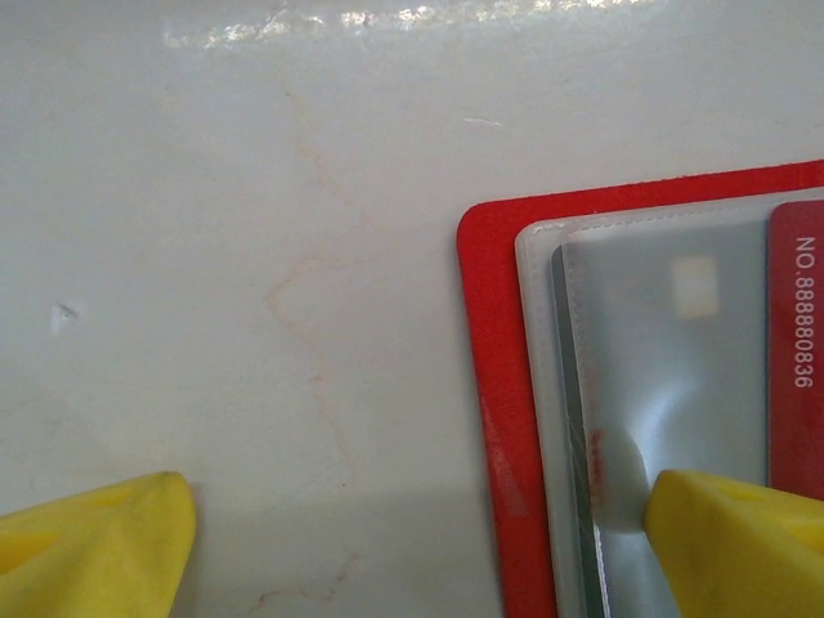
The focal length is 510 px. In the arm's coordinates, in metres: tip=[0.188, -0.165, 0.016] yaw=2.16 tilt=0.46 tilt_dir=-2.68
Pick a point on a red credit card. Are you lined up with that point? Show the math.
Red credit card: pixel (796, 222)
Spot straight below the gripper: (419, 488)
Offset right in the picture ≈ 0.073 m
Offset up in the picture ≈ 0.050 m
Picture right, in the arm's axes = (cos(yaw), sin(yaw)) = (cos(2.16), sin(2.16)) = (-0.556, 0.831)
Picture up, in the arm's axes = (-sin(yaw), cos(yaw)) = (-0.831, -0.556)
Move = offset right × picture right + offset up × picture up = 0.073 × (-0.556, 0.831) + 0.050 × (-0.831, -0.556) = (-0.082, 0.033) m
New position = tip + move = (0.188, -0.165) + (-0.082, 0.033) = (0.106, -0.132) m
Distance to move = √((-0.082)² + 0.033²) = 0.088 m
Lined up (within 0.02 m)? 0.088 ≥ 0.02, so no
